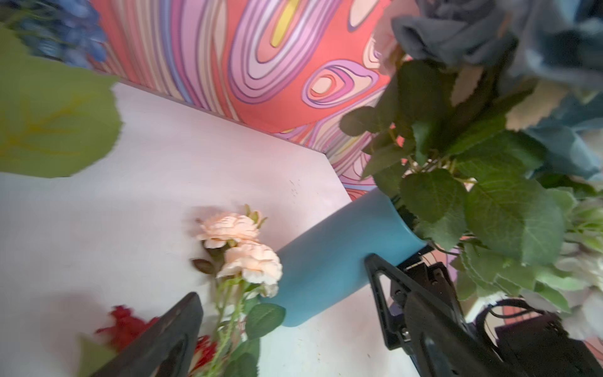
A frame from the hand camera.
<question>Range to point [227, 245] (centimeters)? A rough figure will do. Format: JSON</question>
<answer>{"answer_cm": 26}</answer>
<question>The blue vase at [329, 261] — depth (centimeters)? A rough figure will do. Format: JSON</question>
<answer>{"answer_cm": 24}</answer>
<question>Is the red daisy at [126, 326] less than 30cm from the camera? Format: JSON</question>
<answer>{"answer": true}</answer>
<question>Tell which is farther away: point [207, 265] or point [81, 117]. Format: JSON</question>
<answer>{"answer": "point [207, 265]"}</answer>
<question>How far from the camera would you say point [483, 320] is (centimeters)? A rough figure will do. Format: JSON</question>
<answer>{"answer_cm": 23}</answer>
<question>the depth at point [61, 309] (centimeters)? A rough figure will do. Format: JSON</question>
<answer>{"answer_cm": 16}</answer>
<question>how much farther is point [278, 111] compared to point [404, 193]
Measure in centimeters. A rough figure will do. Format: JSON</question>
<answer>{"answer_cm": 45}</answer>
